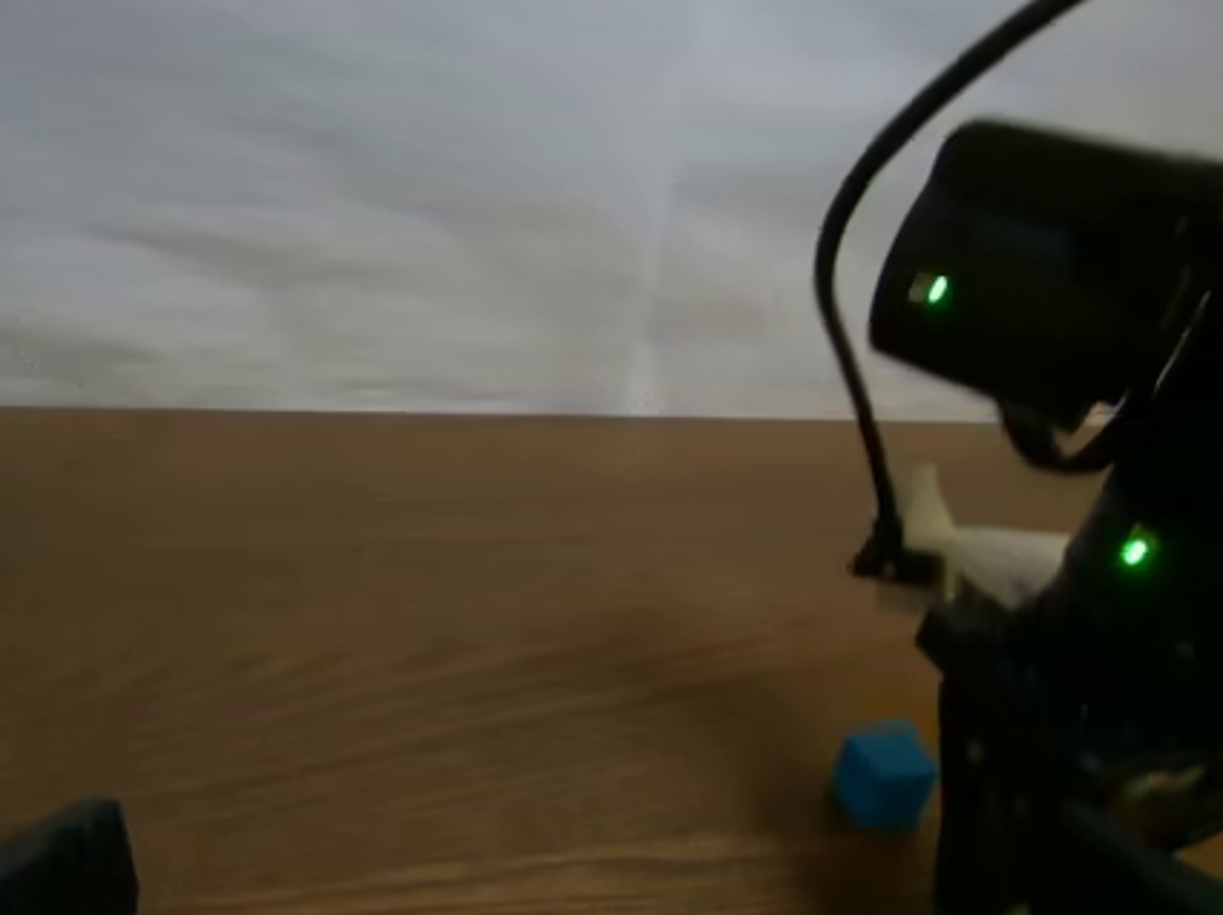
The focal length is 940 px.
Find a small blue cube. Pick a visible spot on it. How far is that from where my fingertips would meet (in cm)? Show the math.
Where the fingertips would meet: at (571, 865), depth ≈ 9.6 cm
Small blue cube: at (881, 775), depth ≈ 35.0 cm
Ahead = object depth - fingertip depth = 35.0 - 9.6 = 25.4 cm
Right of the fingertips ≈ 11.7 cm
Down from the fingertips ≈ 6.0 cm
Straight-line distance = √(ahead² + right² + down²) = √(25.4² + 11.7² + 6.0²) = 28.6 cm
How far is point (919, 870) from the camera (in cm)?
34.4
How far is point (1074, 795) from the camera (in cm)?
23.5
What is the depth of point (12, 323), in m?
0.55
